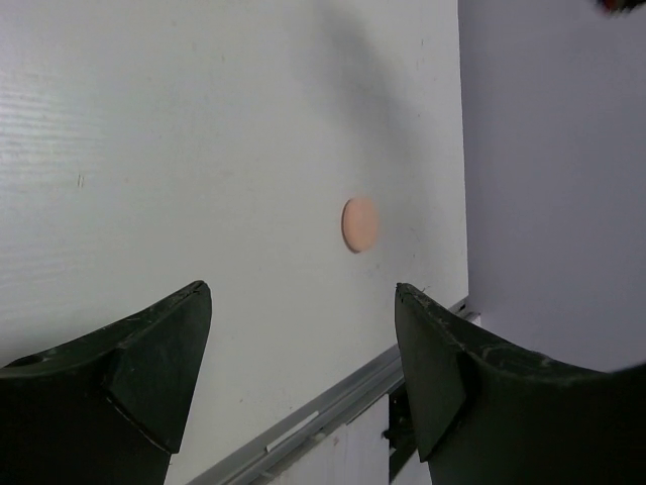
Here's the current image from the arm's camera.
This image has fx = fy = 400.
Estimate the camera's range to the surface at x=539, y=136.
Answer: Around 68.8 centimeters.
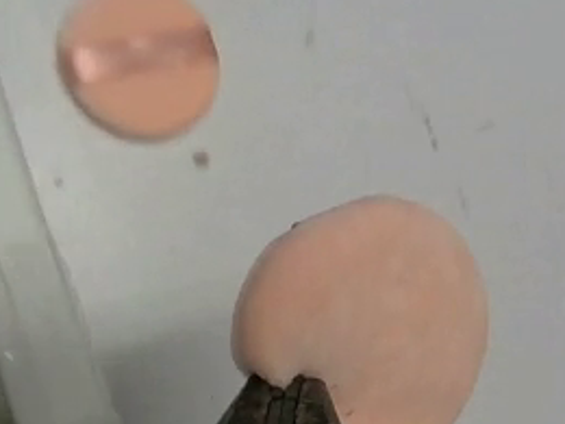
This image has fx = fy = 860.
Estimate the camera's range to the surface at x=59, y=83.
Answer: Around 31.8 centimeters.
